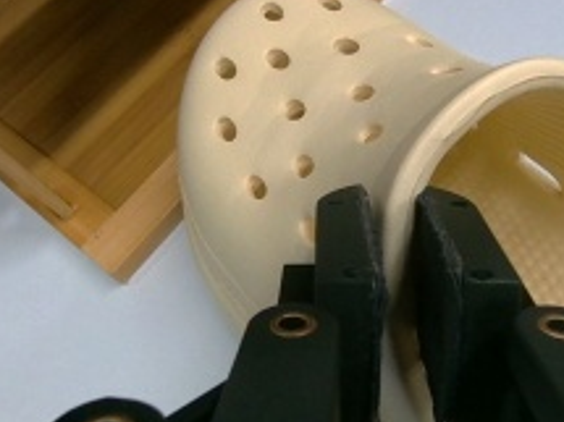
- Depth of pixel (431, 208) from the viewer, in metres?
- 0.091 metres
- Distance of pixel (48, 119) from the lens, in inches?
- 11.0 inches
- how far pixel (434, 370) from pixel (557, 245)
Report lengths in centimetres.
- 9.5 centimetres
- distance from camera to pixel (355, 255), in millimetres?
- 82 millimetres
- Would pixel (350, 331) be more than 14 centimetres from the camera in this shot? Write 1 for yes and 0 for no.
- 0
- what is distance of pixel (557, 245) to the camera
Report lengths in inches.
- 6.1 inches
